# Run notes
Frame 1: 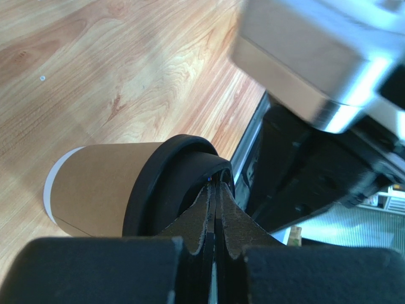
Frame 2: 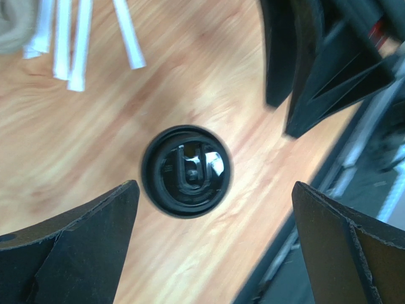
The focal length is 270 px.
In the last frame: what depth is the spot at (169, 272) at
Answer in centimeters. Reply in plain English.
The spot at (169, 272) has a depth from the camera of 35 cm.

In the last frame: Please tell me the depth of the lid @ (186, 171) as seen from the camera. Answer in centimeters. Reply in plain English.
The distance between the camera and the lid @ (186, 171) comes out to 24 cm.

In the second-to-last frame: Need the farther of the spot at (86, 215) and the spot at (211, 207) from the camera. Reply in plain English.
Comparing the spot at (211, 207) and the spot at (86, 215), the more distant object is the spot at (86, 215).

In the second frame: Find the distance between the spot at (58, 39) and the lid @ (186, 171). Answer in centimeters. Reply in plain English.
A string stretched from the spot at (58, 39) to the lid @ (186, 171) would measure 21 cm.

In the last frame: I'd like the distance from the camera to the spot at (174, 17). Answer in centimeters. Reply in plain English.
Along the camera's viewing axis, the spot at (174, 17) is 35 cm out.

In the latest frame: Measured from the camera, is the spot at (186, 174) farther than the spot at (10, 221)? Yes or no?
No.

